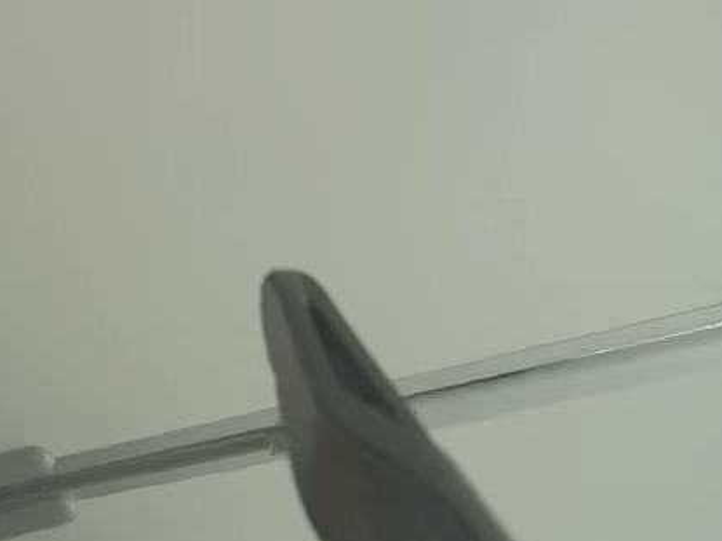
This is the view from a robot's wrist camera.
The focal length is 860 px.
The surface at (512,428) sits 983 mm from the camera.
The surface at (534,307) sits 902 mm from the camera.
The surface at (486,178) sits 809 mm from the camera.
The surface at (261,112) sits 728 mm from the camera.
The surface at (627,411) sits 992 mm from the camera.
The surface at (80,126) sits 699 mm from the camera.
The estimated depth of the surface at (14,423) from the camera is 866 mm.
